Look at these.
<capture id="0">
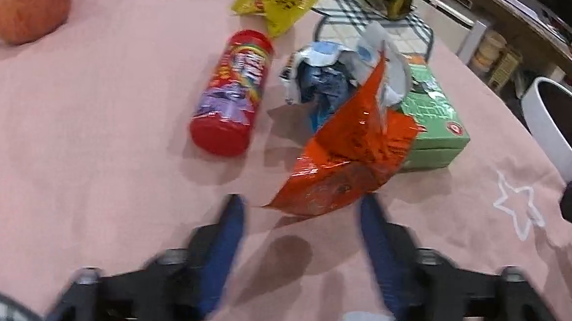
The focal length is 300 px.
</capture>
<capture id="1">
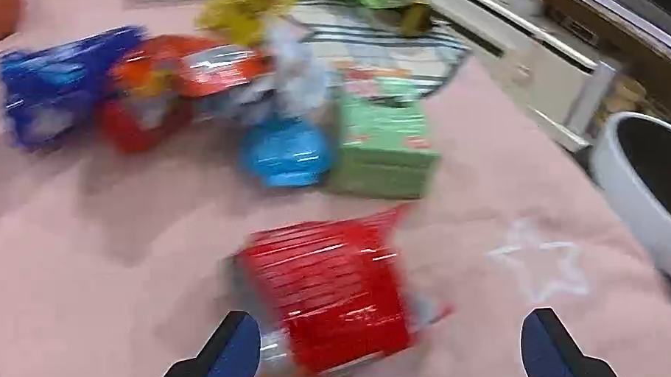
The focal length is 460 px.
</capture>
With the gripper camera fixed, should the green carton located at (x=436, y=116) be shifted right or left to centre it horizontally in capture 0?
Left
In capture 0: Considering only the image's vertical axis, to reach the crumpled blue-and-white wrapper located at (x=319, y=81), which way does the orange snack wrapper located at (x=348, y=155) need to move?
Up
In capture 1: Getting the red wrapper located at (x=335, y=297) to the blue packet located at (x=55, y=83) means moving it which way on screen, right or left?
Left
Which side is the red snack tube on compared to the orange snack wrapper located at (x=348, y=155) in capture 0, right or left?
Left
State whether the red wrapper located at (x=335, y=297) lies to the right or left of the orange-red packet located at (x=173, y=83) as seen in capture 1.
Right
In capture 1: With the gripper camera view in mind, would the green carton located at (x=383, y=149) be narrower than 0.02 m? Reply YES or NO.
NO
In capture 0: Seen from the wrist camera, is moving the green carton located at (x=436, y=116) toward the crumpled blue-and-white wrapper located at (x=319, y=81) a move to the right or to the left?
Left
